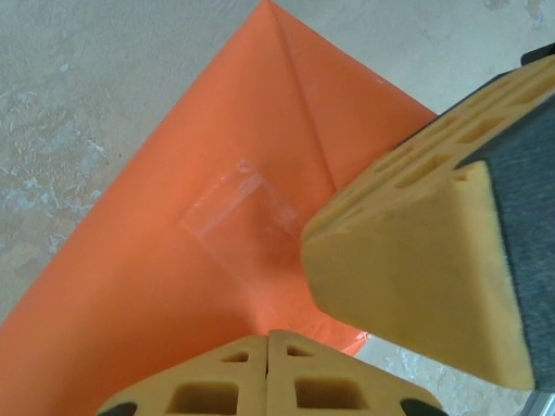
Query: Report the point-to-point distance between the surface at 126,88 and the surface at 290,286.
Result: 185 mm
Query: Depth check: is the surface at 176,87 in front of the surface at 30,279 from the camera's point of view? Write 1 for yes and 0 for no.
Result: 0
Query: Relative to the camera, is the surface at 120,131 nearer than the surface at 290,286? Write 1 for yes and 0 for no.
Result: 0
Query: Quick one: depth of the surface at 408,9?
Result: 324 mm
Query: I want to know how far the surface at 126,88 is from the camera.
Result: 236 mm
